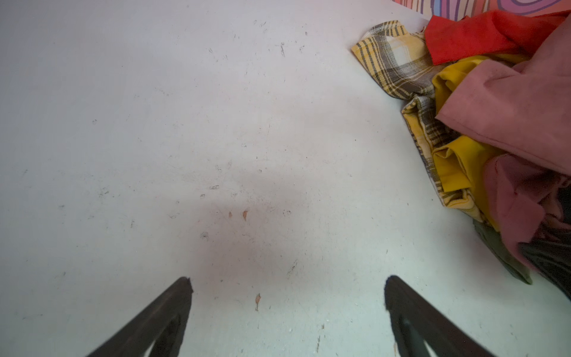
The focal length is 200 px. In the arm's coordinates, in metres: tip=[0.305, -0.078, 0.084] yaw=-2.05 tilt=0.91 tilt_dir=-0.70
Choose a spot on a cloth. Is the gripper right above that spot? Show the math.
Cloth: pixel (498, 31)
Where the gripper would land: (261, 282)
Gap right in the picture: about 0.267 m
Gap up in the picture: about 0.256 m
Picture right, in the arm's axes = (cos(yaw), sin(yaw)) = (cos(-2.05), sin(-2.05)) = (-0.461, -0.887)
Picture up, in the arm's axes = (-sin(yaw), cos(yaw)) = (0.887, -0.461)
Move = gap right * picture right + gap up * picture up = 0.267 * (-0.461, -0.887) + 0.256 * (0.887, -0.461) = (0.104, -0.355) m
Target = tip + move = (0.305, -0.078) + (0.104, -0.355) = (0.409, -0.433) m
Distance to move = sqrt(0.104^2 + (-0.355)^2) = 0.370 m
Lined up (within 0.02 m)? 0.370 >= 0.02, so no
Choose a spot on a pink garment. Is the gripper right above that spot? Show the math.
Pink garment: pixel (508, 107)
Where the gripper would land: (261, 282)
Gap right in the picture: about 0.241 m
Gap up in the picture: about 0.151 m
Picture right, in the arm's axes = (cos(yaw), sin(yaw)) = (cos(-2.05), sin(-2.05)) = (-0.461, -0.887)
Picture up, in the arm's axes = (-sin(yaw), cos(yaw)) = (0.887, -0.461)
Move = gap right * picture right + gap up * picture up = 0.241 * (-0.461, -0.887) + 0.151 * (0.887, -0.461) = (0.023, -0.283) m
Target = tip + move = (0.305, -0.078) + (0.023, -0.283) = (0.328, -0.361) m
Distance to move = sqrt(0.023^2 + (-0.283)^2) = 0.284 m
Lined up (within 0.02 m)? 0.284 >= 0.02, so no
